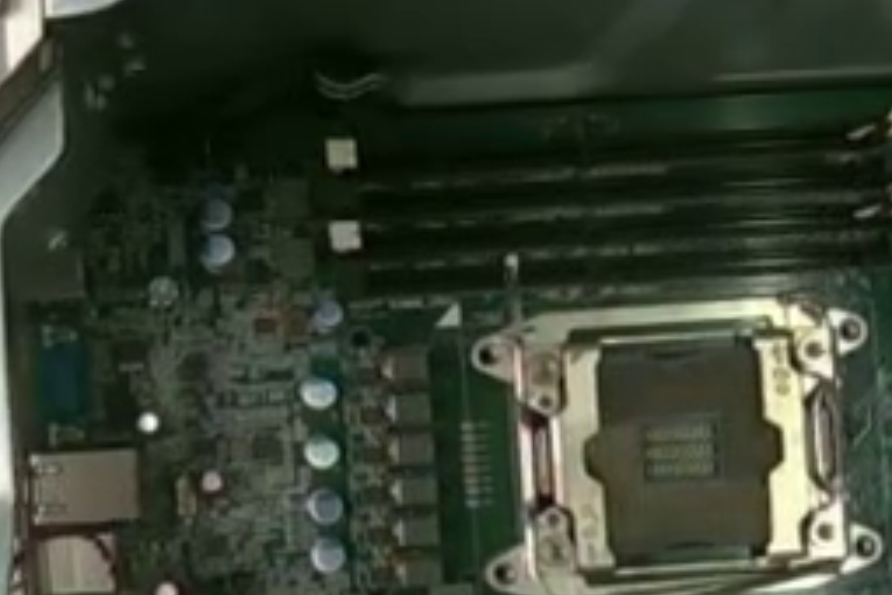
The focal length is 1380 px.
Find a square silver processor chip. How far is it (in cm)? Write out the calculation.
Location: (673, 425)
Opposite edges: (518, 464), (836, 443)
Size in pixels = √((836 - 518)² + (464 - 443)²) = 319 px
Physical size ≈ 8.2 cm
Depth = focal length · physical size / size in pixels = 1380 · 8.2 / 319 = 35.5 cm
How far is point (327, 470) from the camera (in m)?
0.353
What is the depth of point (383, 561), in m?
0.354
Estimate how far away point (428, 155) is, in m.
0.352
